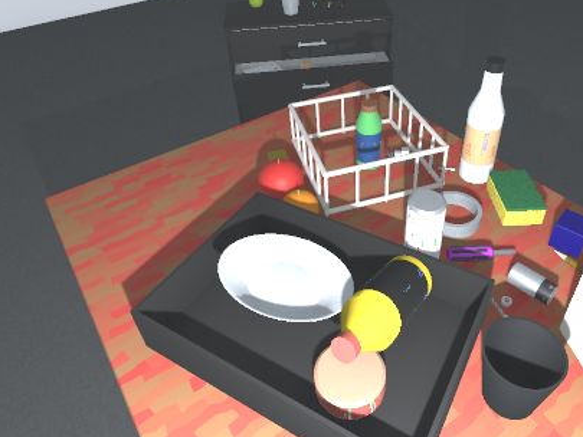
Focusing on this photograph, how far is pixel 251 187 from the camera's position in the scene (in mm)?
905

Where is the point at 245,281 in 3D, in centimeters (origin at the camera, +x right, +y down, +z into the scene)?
(-5.7, 7.8, 62.4)

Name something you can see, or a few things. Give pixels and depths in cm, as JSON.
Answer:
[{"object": "can", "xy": [425, 222], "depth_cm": 62.9}, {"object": "cube", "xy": [572, 233], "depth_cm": 68.5}, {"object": "sponge", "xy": [516, 197], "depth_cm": 76.1}]

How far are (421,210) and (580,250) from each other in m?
0.28

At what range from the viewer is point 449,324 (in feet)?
2.12

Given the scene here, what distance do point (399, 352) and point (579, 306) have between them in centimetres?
22.9

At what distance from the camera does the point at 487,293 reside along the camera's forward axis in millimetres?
587

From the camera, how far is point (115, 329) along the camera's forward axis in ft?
2.31

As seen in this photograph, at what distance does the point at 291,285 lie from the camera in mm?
636

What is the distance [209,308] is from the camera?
0.71 meters

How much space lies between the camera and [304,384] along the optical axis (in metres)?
0.61

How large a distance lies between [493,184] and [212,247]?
481 millimetres

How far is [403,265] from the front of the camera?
630 mm

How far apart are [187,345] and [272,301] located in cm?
10.8

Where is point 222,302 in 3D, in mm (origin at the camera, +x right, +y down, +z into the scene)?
(-97, 119, 714)
